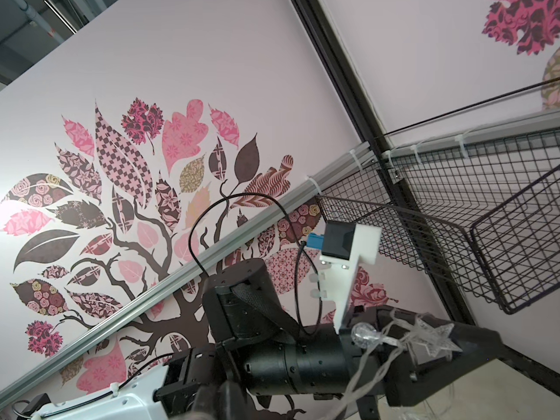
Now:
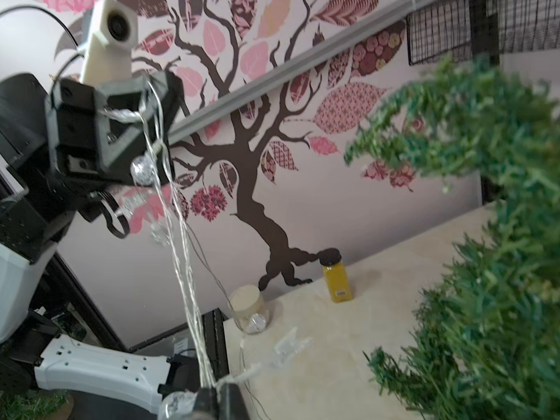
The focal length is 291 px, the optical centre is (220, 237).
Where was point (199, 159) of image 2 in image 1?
[149, 335]
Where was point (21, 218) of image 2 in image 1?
moved
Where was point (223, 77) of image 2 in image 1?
[160, 263]
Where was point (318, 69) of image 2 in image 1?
[248, 243]
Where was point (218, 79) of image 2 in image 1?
[156, 265]
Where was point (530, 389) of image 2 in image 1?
out of view
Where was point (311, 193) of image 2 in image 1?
hidden
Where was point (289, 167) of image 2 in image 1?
hidden
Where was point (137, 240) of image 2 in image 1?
hidden
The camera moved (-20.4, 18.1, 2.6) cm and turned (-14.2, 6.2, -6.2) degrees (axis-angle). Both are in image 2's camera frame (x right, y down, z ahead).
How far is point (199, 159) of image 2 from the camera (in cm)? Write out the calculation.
In image 1: (149, 335)
Lens distortion: small, but non-square pixels can throw off triangulation
Depth ≈ 65.3 cm
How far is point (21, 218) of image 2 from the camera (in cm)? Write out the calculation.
In image 1: it moved, so can't triangulate
Depth ≈ 31.9 cm
